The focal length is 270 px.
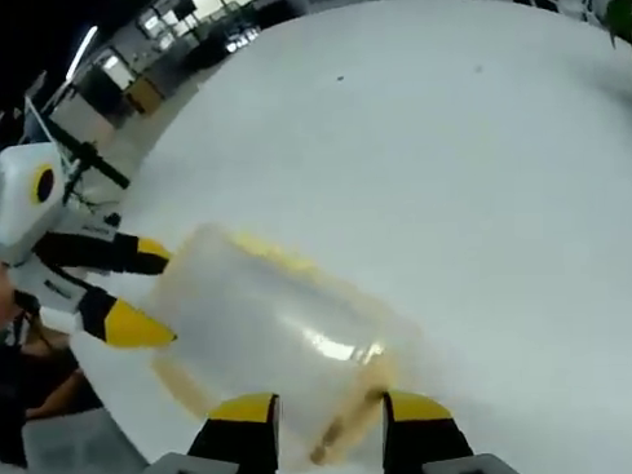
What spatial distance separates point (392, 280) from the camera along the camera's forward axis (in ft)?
0.643

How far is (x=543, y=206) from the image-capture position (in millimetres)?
171

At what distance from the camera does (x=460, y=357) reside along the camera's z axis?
150 millimetres

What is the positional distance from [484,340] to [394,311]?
0.224 ft

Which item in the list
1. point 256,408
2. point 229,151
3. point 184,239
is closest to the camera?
point 256,408

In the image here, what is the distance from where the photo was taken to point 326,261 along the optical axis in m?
0.226

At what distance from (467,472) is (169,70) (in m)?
4.959

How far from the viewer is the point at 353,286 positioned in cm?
20.6

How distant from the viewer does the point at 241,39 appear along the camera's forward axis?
3351mm

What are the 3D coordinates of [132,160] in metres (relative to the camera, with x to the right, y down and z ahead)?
(-2.251, -0.997, 2.721)

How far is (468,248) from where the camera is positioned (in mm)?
183

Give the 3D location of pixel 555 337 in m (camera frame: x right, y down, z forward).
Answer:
(0.165, 0.065, 0.124)

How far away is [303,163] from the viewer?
30.0 cm

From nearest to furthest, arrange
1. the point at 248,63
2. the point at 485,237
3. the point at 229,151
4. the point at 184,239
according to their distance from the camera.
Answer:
the point at 485,237
the point at 184,239
the point at 229,151
the point at 248,63

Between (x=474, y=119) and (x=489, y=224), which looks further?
(x=474, y=119)

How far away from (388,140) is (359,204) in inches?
3.43

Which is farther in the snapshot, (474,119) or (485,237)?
(474,119)

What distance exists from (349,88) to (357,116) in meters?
0.082

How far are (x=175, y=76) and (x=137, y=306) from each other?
466.4 cm

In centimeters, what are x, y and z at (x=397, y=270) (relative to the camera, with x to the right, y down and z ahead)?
(6.1, 2.5, 19.8)

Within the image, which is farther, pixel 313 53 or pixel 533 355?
pixel 313 53

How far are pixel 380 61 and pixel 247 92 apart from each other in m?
0.271

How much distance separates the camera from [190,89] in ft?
10.603
